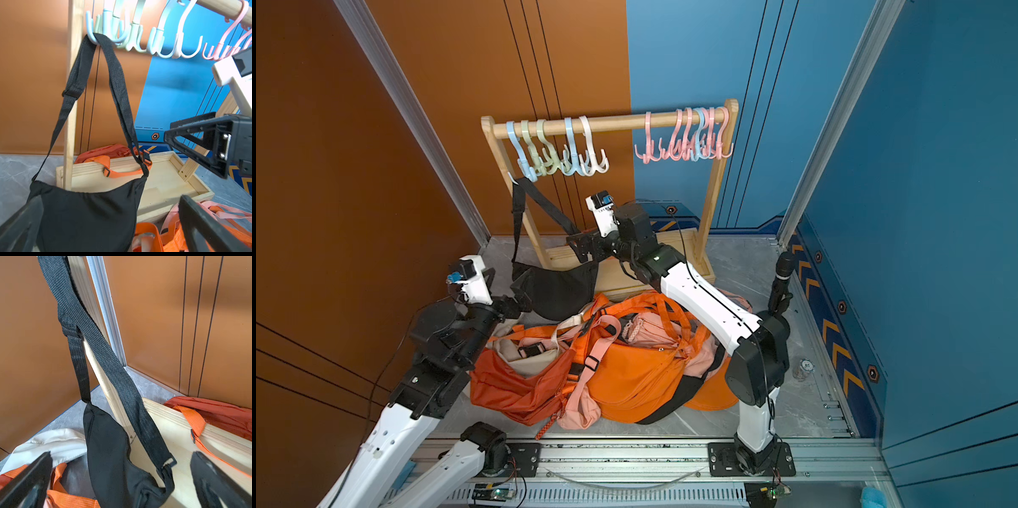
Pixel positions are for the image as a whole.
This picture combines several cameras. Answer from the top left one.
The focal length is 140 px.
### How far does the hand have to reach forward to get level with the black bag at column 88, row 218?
135 mm

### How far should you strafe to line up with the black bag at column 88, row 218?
left 53 mm

